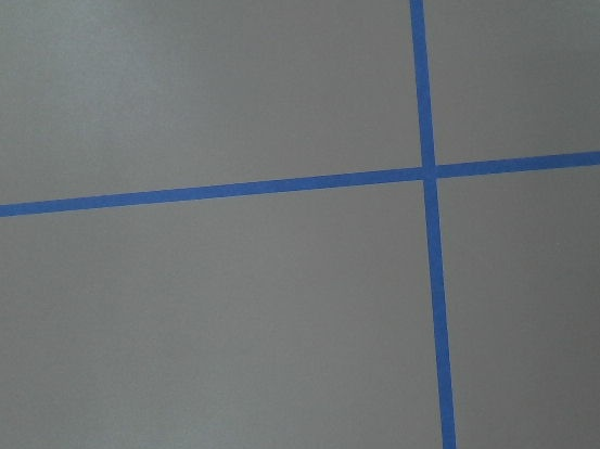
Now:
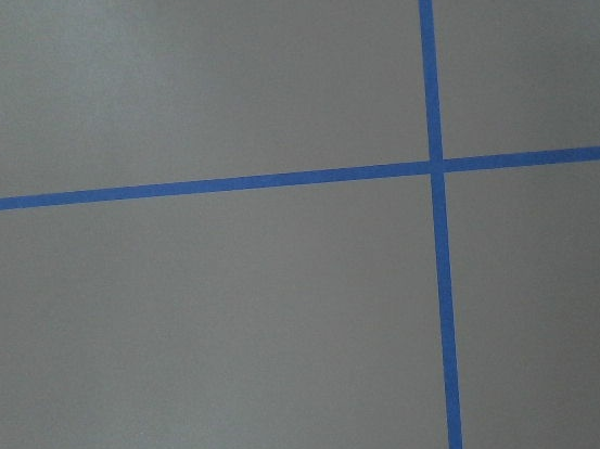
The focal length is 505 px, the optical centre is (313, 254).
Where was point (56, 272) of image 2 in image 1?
[54, 279]
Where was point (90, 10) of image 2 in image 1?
[87, 19]
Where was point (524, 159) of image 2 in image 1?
[515, 165]
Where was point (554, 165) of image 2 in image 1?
[545, 171]
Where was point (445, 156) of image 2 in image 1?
[437, 163]
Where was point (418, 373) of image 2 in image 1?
[412, 377]
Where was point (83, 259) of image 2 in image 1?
[79, 266]
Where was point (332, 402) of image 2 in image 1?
[327, 406]
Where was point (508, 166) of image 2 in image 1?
[499, 172]
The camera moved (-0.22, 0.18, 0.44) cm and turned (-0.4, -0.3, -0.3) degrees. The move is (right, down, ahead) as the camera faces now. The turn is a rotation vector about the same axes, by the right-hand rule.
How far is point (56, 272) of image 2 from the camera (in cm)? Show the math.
In image 1: (54, 279)
Lens distortion: small
Corrected for the turn = (54, 279) rotated by (0.4, 0.3, 0.3) degrees = (57, 274)
Parallax in y = 274 − 272 = 2 px, too small to triangulate
Estimated depth ≈ 42.4 cm
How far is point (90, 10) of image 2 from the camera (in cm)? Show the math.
In image 1: (87, 19)
Lens distortion: small
Corrected for the turn = (87, 19) rotated by (0.4, 0.3, 0.3) degrees = (91, 14)
Parallax in y = 14 − 10 = 4 px, too small to triangulate
Estimated depth ≈ 42.0 cm
